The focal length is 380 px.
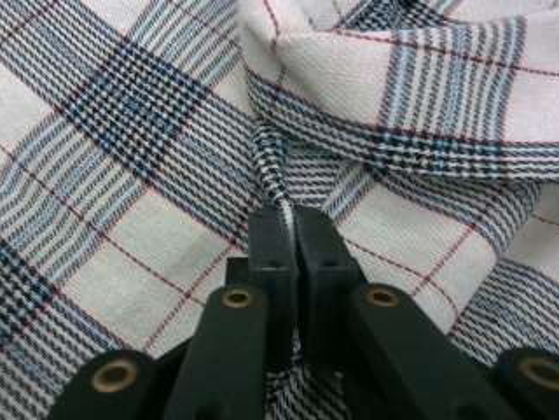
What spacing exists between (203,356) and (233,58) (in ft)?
0.366

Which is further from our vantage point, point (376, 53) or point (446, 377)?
point (376, 53)

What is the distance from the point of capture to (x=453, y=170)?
0.334 ft

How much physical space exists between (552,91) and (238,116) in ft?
0.299

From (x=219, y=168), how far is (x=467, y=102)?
7.1 cm

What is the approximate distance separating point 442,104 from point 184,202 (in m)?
0.077

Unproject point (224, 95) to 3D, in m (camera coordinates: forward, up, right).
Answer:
(0.135, 0.041, -0.020)

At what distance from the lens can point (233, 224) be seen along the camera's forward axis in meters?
0.109

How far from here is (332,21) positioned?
0.486 feet

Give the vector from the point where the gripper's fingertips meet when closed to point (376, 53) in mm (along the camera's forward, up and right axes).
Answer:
(-14, 48, 23)

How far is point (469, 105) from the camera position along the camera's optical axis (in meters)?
0.105

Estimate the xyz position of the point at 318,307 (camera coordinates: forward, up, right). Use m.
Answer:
(0.080, -0.020, 0.008)

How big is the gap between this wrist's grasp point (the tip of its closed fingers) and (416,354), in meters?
0.060

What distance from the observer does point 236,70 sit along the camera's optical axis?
0.138 m

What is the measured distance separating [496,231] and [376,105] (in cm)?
4.8

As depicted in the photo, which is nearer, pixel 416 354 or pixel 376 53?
pixel 416 354

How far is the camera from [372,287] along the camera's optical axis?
76 millimetres

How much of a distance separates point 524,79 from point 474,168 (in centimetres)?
3.2

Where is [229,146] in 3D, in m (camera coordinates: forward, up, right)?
(0.118, 0.020, -0.016)

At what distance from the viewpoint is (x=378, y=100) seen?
0.101 metres

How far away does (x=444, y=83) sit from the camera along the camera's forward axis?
10.6 cm

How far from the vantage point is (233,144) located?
0.118 metres
